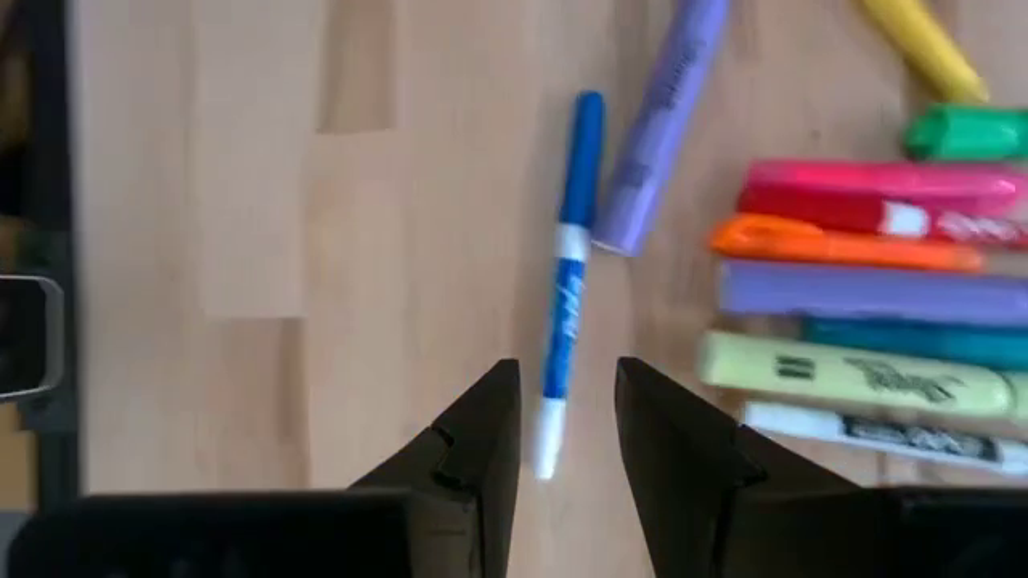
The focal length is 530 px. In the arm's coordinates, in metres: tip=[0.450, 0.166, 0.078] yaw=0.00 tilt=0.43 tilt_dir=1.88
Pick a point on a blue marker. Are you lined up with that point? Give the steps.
Blue marker: pixel (566, 275)
Going straight down, the gripper lands at: (585, 354)
Offset right in the image ~ -0.006 m
Offset up in the image ~ 0.028 m
Image right, in the arm's axes = (cos(yaw), sin(yaw)) = (cos(0.00), sin(0.00)) = (1.000, 0.000)
Image up, in the arm's axes = (-sin(yaw), cos(yaw)) = (0.000, 1.000)
Move = offset right * image right + offset up * image up = -0.006 * (1.000, 0.000) + 0.028 * (0.000, 1.000) = (-0.006, 0.028) m
Goal = tip + move = (0.450, 0.166) + (-0.006, 0.028) = (0.444, 0.194) m
Distance to move = sqrt((-0.006)**2 + 0.028**2) = 0.029 m
Lined up (within 0.02 m)? 0.029 >= 0.02, so no
